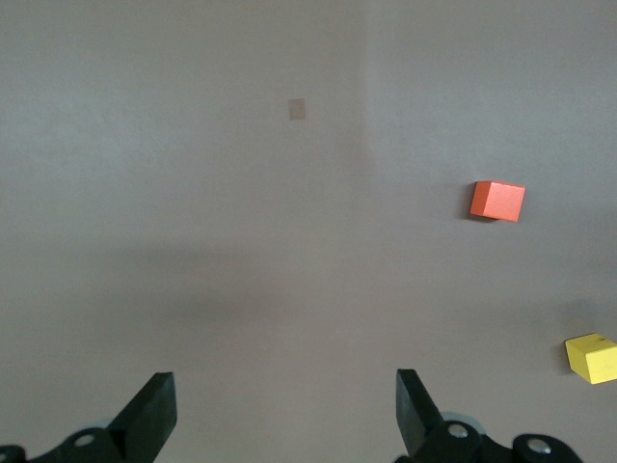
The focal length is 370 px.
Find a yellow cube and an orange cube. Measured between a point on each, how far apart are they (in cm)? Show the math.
Yellow cube: pixel (592, 354), depth ≈ 52.7 cm
Orange cube: pixel (497, 200), depth ≈ 50.4 cm
Offset across the image ≈ 26.2 cm
Depth offset = 52.7 - 50.4 = 2.3 cm
Straight-line distance = sqrt(offset across the image^2 + depth offset^2) = sqrt(26.2^2 + 2.3^2) = 26.3 cm
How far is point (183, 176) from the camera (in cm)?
55.7
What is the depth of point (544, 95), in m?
0.529
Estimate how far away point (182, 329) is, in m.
0.589
